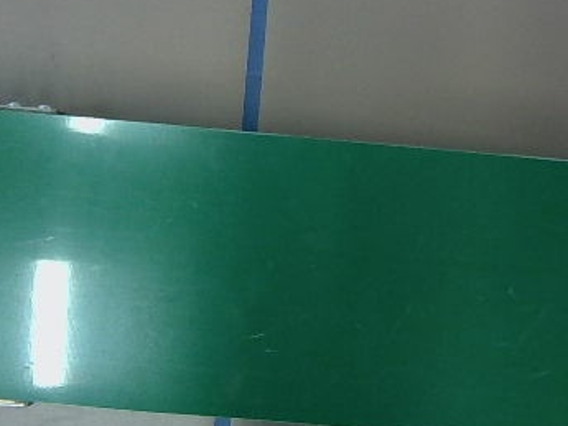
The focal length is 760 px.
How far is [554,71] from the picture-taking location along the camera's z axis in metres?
0.48

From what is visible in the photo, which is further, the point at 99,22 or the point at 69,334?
the point at 99,22

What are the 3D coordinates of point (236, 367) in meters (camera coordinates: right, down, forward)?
(-0.025, 0.082, 0.405)

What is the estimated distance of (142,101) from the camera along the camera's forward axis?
0.47 meters

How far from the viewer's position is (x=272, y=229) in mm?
407

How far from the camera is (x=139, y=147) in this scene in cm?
40.5

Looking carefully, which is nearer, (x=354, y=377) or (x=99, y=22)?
(x=354, y=377)

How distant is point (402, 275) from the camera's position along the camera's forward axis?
16.05 inches

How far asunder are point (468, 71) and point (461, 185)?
0.10 meters

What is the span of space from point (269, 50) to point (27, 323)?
0.21 metres

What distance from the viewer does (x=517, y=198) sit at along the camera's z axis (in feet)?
1.34

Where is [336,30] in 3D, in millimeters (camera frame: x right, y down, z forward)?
(33, -114, 472)

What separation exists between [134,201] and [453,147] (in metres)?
0.20

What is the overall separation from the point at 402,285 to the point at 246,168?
0.342 ft

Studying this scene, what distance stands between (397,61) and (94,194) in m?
0.20

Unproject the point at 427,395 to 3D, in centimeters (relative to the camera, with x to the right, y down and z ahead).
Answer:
(7.6, 9.7, 40.6)

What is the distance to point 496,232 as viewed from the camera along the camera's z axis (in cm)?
40.9

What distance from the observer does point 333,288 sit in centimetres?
40.7

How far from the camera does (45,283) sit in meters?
0.40

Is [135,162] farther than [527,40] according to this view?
No

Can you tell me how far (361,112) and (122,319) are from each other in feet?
0.63
